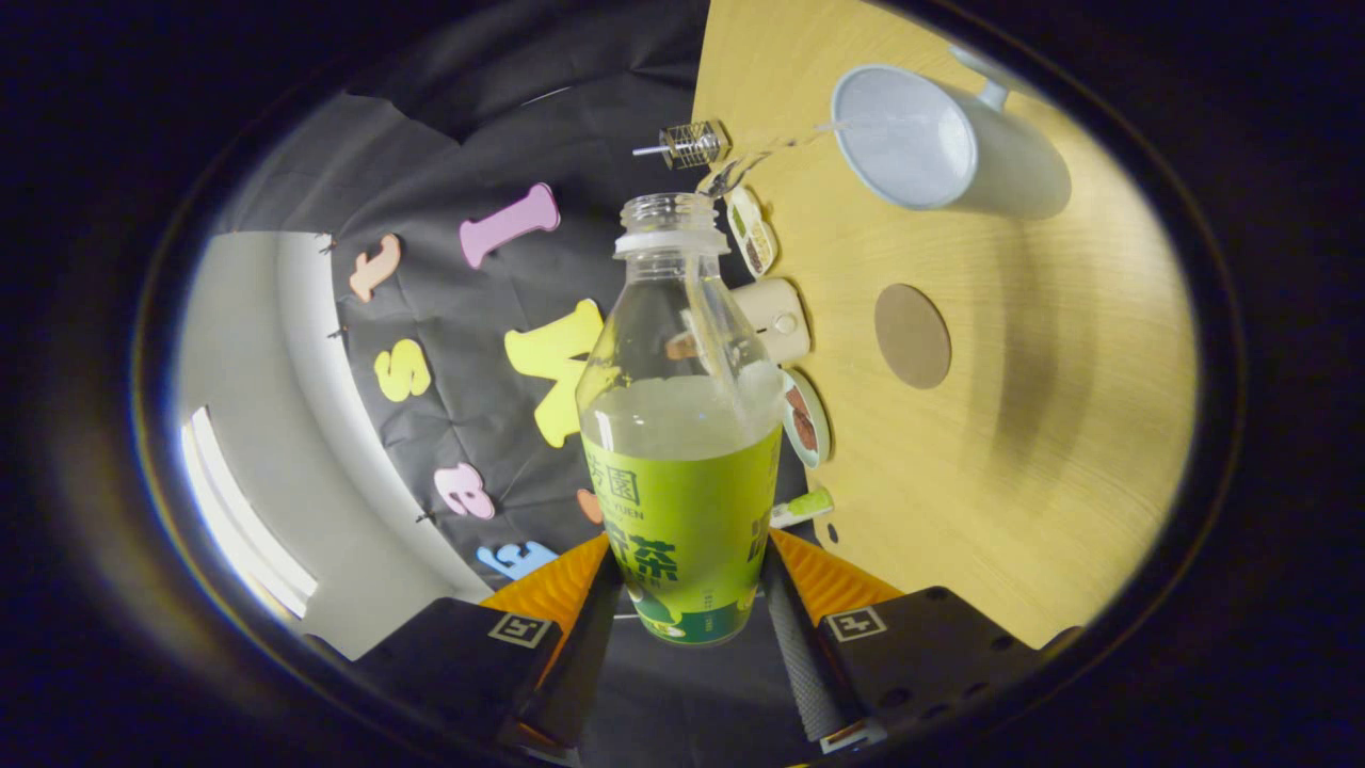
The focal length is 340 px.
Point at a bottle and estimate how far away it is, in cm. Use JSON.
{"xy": [679, 385], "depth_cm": 8.0}
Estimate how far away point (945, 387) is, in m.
0.26
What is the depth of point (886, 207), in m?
0.23
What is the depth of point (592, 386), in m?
0.09
